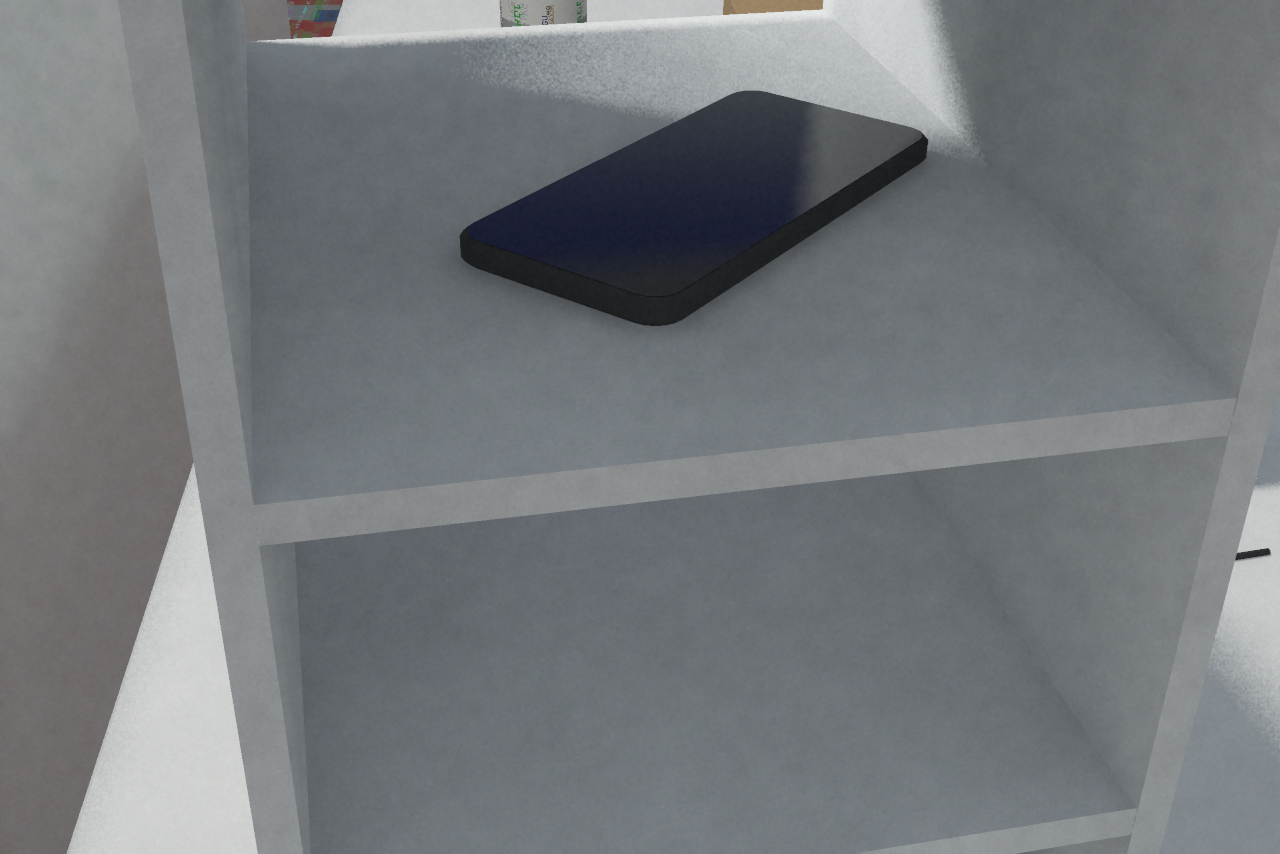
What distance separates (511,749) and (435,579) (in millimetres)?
88

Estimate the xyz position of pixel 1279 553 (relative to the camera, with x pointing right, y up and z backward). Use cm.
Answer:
(32.4, -6.4, -79.4)

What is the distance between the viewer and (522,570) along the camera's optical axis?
535 millimetres

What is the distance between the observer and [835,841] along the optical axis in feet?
1.413

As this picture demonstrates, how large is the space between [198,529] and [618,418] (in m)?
0.496

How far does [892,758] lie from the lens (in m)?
0.459

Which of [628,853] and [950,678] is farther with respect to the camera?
[950,678]

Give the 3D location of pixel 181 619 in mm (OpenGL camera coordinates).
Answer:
(-216, -91, -740)

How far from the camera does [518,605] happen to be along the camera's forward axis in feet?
1.700

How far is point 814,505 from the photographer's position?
57.0 centimetres

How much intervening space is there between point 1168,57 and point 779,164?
124 millimetres

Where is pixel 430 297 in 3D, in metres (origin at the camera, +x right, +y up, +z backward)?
(-0.055, 0.034, -0.413)

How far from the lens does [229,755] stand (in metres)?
0.662

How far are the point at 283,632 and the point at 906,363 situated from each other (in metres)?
0.171

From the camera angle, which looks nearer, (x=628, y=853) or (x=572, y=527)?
(x=628, y=853)

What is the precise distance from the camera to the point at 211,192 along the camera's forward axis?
300 mm

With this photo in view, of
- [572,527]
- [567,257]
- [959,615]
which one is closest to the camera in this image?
[567,257]

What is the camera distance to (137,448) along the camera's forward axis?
1139mm

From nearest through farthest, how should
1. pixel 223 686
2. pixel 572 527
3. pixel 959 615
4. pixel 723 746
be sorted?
pixel 723 746
pixel 959 615
pixel 572 527
pixel 223 686

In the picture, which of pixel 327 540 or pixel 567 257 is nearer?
pixel 567 257

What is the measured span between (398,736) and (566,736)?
1.96 inches

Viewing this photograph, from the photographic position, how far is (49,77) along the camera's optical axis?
3.131 feet

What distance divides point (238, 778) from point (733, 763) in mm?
279
